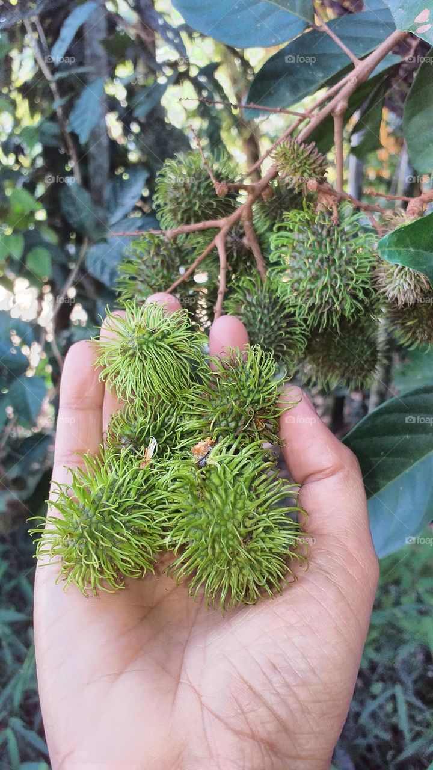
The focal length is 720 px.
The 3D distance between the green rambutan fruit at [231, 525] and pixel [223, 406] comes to 5 centimetres.
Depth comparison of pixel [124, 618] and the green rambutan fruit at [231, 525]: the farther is pixel [124, 618].
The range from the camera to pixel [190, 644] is 28 centimetres.
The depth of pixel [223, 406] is 27 centimetres.
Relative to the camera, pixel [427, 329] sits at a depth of 31 centimetres.
